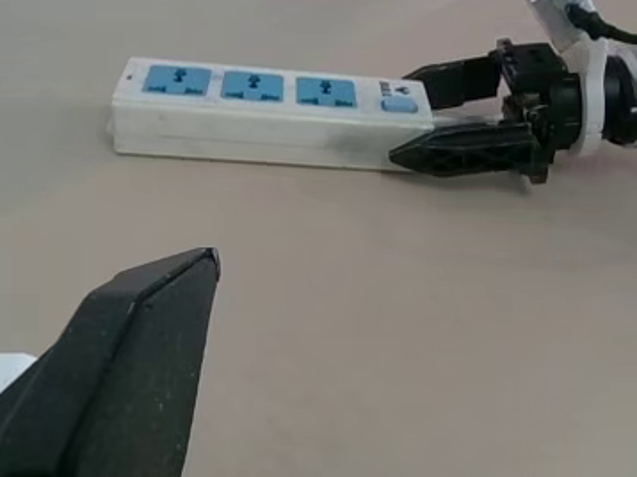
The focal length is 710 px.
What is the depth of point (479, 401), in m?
0.28
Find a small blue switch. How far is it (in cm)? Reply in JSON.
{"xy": [164, 77], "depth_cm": 39.4}
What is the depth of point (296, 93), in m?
0.40
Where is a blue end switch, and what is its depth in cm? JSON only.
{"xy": [241, 84], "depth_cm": 39.5}
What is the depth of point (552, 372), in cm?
29.1
